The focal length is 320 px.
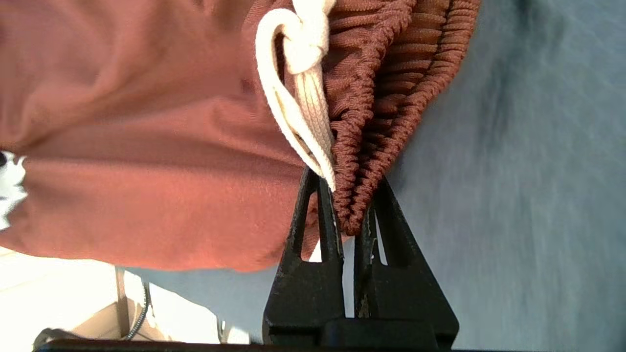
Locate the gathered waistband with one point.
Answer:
(386, 92)

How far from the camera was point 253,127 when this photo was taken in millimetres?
151

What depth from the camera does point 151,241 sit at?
0.200 meters

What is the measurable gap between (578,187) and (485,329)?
0.069 m

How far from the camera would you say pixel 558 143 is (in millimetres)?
102

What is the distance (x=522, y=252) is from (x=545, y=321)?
0.029 meters

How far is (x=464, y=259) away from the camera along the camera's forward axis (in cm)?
12.7

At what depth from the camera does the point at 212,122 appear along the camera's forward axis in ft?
0.519

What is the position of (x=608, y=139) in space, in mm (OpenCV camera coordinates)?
(89, -12, 95)

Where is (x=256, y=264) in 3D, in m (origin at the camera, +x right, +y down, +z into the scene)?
(-0.032, 0.048, 0.173)

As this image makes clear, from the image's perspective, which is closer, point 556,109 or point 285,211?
point 556,109

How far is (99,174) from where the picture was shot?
20.4cm

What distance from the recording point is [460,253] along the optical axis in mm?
127

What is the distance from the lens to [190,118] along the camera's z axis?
16.5cm

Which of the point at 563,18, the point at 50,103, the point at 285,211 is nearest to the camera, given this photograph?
the point at 563,18

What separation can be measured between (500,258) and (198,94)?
16.1 cm

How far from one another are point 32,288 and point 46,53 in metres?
0.999

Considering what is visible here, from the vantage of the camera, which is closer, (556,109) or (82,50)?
(556,109)

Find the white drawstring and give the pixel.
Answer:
(303, 98)
